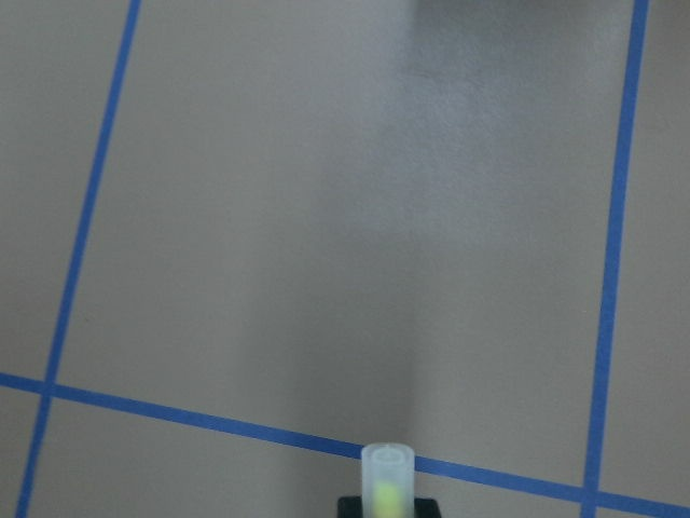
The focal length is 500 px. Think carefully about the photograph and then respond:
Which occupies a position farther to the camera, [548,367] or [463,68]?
[463,68]

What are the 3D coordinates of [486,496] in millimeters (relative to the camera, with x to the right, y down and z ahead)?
(96, 163, 338)

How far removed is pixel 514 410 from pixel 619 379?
0.073m

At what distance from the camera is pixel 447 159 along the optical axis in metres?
0.371

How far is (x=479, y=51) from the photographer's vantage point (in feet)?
1.240

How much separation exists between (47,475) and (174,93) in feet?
1.029

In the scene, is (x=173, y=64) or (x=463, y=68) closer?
(x=463, y=68)

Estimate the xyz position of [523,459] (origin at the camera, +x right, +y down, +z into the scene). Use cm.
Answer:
(12.1, 13.7, 33.8)

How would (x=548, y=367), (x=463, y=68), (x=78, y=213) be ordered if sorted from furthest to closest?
(x=78, y=213)
(x=463, y=68)
(x=548, y=367)

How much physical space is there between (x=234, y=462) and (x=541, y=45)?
38.3cm

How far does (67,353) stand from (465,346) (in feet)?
0.998

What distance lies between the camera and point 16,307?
0.398 meters

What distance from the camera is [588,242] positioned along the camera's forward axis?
351mm

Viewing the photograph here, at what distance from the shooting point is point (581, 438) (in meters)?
0.335

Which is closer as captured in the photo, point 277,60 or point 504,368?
point 504,368

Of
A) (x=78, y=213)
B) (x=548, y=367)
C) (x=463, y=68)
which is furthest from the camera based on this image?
(x=78, y=213)

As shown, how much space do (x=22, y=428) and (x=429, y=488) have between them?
0.313m

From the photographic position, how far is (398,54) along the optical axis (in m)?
0.386

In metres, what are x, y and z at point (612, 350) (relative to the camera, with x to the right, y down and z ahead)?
(0.183, 0.064, 0.340)

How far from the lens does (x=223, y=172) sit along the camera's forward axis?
392 millimetres

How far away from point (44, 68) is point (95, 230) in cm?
15.3

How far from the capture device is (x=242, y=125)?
395 mm

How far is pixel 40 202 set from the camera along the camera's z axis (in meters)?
0.408
